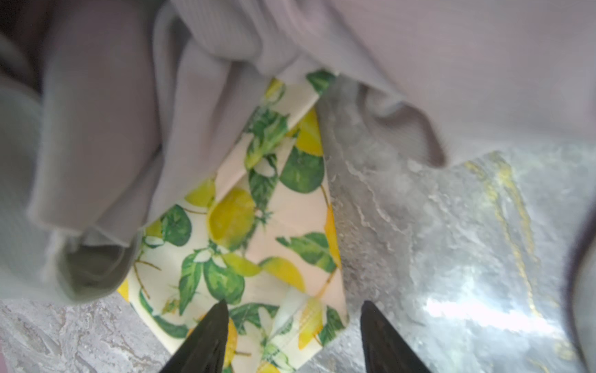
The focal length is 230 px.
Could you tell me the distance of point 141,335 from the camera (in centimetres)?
15.0

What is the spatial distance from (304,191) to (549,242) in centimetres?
8.4

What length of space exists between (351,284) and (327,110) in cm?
7.0

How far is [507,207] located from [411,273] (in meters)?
0.039

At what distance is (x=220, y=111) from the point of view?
61 millimetres

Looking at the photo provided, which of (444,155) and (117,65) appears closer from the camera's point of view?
(117,65)

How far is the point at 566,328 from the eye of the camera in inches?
3.27

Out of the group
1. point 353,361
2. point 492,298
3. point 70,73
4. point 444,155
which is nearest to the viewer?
point 70,73

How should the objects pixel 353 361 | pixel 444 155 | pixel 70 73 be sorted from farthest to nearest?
pixel 353 361, pixel 444 155, pixel 70 73

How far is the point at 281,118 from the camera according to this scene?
0.070 meters

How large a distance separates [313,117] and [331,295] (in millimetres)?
57

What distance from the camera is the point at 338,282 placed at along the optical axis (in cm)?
7.9

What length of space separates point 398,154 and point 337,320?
0.213 feet

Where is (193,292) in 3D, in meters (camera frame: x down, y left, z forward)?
(0.047, 0.050, 0.110)

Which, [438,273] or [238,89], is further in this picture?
[438,273]

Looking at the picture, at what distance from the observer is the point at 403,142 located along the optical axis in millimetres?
78

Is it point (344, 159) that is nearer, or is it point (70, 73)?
point (70, 73)

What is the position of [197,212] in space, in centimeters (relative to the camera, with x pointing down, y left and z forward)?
(1.1, 4.4, 10.0)

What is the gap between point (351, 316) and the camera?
0.106m

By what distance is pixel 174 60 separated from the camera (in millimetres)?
52

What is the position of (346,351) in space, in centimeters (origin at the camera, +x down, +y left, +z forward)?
(7.2, -2.3, 11.0)

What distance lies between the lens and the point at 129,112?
50 millimetres

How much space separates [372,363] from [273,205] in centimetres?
6.4
